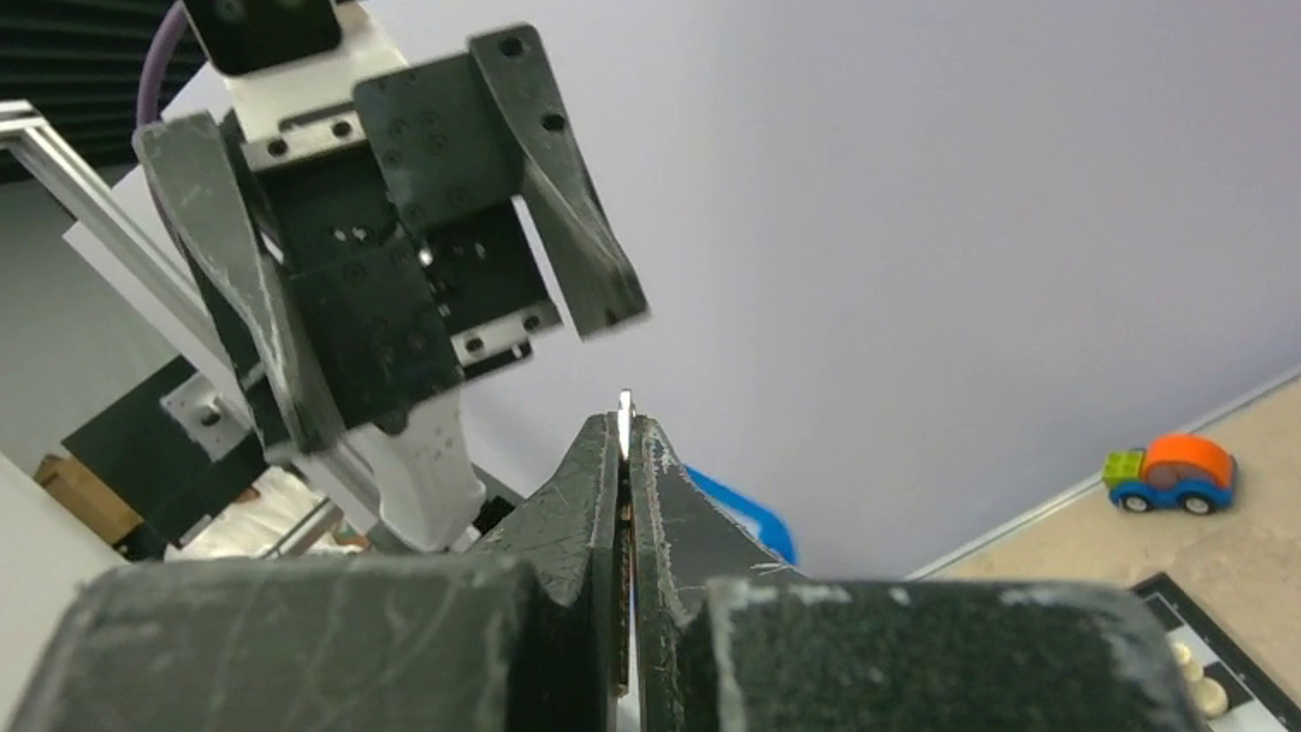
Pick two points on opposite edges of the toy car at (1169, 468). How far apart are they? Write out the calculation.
Actual span ≈ 6.5 cm
Edge pixels: (1168, 506), (1170, 434)
Span in the image = √((1170 - 1168)² + (506 - 434)²) = 72 px
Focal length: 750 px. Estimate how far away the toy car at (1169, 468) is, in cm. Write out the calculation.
Distance = focal length · actual span / span in the image = 750 · 6.5 / 72 = 67.7 cm
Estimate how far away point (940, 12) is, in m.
0.661
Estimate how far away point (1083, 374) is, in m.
0.772
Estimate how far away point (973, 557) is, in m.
0.793
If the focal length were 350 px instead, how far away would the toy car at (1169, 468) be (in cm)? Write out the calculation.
Distance = focal length · actual span / span in the image = 350 · 6.5 / 72 = 31.6 cm
